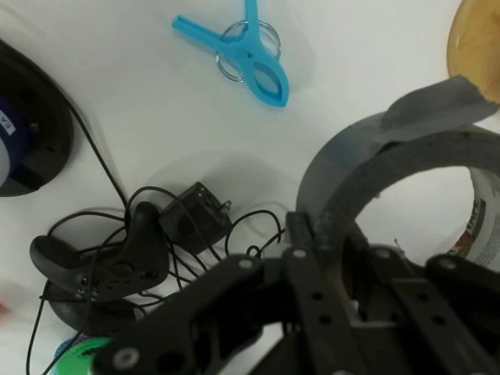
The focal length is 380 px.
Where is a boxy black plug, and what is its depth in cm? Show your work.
Position in the image: (195, 218)
Edges: (170, 239), (219, 202)
Apparent size = sqrt((219 - 170)^2 + (239 - 202)^2) = 61 px
Actual size: about 6.7 cm
Distance from the camera = focal length * actual size / apparent size = 380 * 6.7 / 61 = 41.7 cm
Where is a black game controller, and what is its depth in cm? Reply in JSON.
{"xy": [120, 274], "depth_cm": 42.3}
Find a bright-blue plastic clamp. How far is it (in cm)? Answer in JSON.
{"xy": [247, 51], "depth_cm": 32.7}
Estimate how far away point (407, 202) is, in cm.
47.2
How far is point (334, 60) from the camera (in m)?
0.36
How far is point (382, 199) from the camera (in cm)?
46.5
